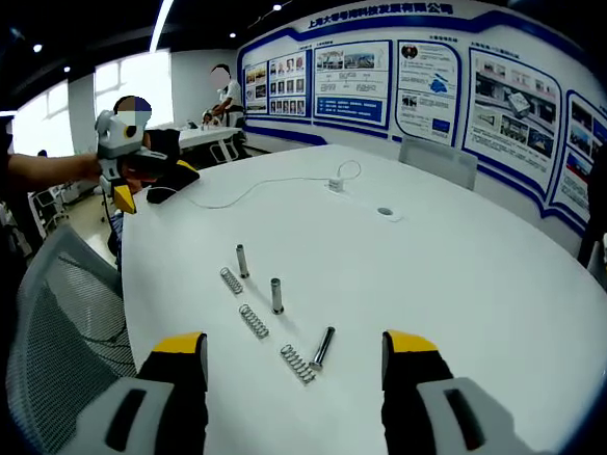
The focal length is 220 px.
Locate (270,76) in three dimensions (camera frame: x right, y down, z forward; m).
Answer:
(-0.547, -2.657, 3.156)

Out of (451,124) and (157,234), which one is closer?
(157,234)

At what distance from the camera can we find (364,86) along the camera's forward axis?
206.5cm

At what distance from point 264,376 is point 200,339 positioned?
0.17m

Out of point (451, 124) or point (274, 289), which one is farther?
point (451, 124)

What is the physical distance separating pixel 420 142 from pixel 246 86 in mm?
4180

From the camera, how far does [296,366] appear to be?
8.47 inches

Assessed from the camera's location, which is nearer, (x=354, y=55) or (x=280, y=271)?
(x=280, y=271)

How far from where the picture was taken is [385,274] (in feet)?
1.14

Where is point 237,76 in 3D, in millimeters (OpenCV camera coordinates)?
(-1438, -3404, 3904)

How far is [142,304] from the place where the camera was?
0.866ft

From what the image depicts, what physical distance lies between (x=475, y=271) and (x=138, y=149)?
26.63 inches

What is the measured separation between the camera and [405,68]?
5.244ft

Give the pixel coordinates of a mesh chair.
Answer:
[58, 319]

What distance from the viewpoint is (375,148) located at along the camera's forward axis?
7.634 ft

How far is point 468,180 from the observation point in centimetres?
85.3

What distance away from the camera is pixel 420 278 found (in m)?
0.34

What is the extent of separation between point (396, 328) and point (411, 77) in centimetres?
233.1
